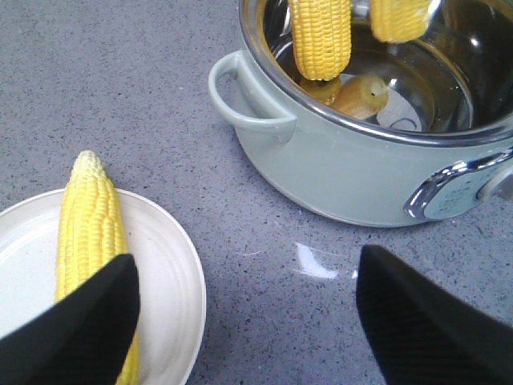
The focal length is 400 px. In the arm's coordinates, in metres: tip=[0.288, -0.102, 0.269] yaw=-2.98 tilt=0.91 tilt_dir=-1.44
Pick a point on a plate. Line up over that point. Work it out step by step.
Plate: pixel (171, 280)
Going straight down, the gripper lands at: (232, 354)
Offset right in the image ≈ -0.047 m
Offset up in the image ≈ 0.051 m
Image right, in the arm's axes = (cos(yaw), sin(yaw)) = (cos(-2.98), sin(-2.98)) = (-0.987, -0.161)
Image up, in the arm's axes = (-sin(yaw), cos(yaw)) = (0.161, -0.987)
Move = offset right · image right + offset up · image up = -0.047 · (-0.987, -0.161) + 0.051 · (0.161, -0.987) = (0.055, -0.043) m
New position = tip + move = (0.288, -0.102) + (0.055, -0.043) = (0.343, -0.145) m
Length of the move = √(0.055² + (-0.043)²) = 0.070 m
Lined up before the move (within 0.02 m)? 0.070 ≥ 0.02, so no
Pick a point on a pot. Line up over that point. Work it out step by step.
Pot: pixel (419, 164)
Going straight down, the gripper lands at: (232, 354)
Offset right in the image ≈ 0.112 m
Offset up in the image ≈ 0.096 m
Image right, in the arm's axes = (cos(yaw), sin(yaw)) = (cos(-2.98), sin(-2.98)) = (-0.987, -0.161)
Image up, in the arm's axes = (-sin(yaw), cos(yaw)) = (0.161, -0.987)
Move = offset right · image right + offset up · image up = 0.112 · (-0.987, -0.161) + 0.096 · (0.161, -0.987) = (-0.095, -0.113) m
New position = tip + move = (0.288, -0.102) + (-0.095, -0.113) = (0.193, -0.215) m
Length of the move = √((-0.095)² + (-0.113)²) = 0.148 m
Lined up before the move (within 0.02 m)? 0.148 ≥ 0.02, so no
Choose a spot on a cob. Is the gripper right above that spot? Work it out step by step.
Cob: pixel (321, 22)
Going straight down, the gripper lands at: (232, 354)
Offset right in the image ≈ 0.066 m
Offset up in the image ≈ 0.235 m
Image right, in the arm's axes = (cos(yaw), sin(yaw)) = (cos(-2.98), sin(-2.98)) = (-0.987, -0.161)
Image up, in the arm's axes = (-sin(yaw), cos(yaw)) = (0.161, -0.987)
Move = offset right · image right + offset up · image up = 0.066 · (-0.987, -0.161) + 0.235 · (0.161, -0.987) = (-0.027, -0.243) m
New position = tip + move = (0.288, -0.102) + (-0.027, -0.243) = (0.261, -0.345) m
Length of the move = √((-0.027)² + (-0.243)²) = 0.244 m
Lined up (within 0.02 m)? 0.244 ≥ 0.02, so no
